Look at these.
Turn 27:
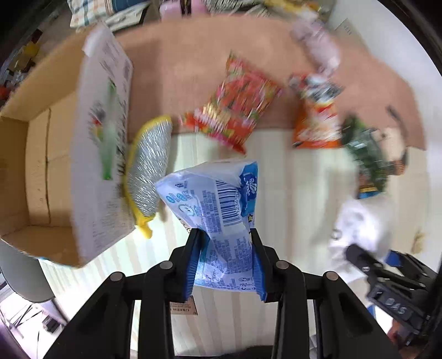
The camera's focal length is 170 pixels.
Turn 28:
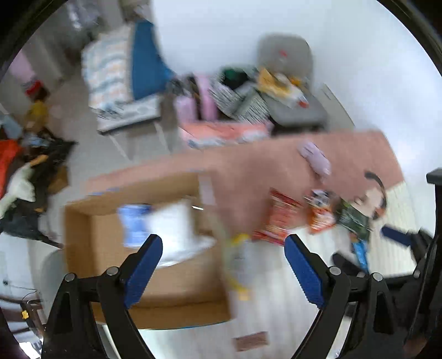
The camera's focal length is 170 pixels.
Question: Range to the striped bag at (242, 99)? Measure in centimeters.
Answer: About 92 cm

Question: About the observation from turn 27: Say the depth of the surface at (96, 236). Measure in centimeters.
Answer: About 12 cm

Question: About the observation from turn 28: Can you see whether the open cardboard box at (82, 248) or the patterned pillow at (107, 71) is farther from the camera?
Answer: The patterned pillow

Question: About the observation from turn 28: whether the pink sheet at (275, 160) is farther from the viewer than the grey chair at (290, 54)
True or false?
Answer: False

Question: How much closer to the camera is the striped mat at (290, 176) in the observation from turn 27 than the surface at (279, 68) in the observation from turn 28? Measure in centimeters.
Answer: 66 cm

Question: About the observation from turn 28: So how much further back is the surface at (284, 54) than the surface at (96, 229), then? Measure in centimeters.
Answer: About 41 cm

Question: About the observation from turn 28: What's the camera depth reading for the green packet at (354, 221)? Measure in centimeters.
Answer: About 34 cm

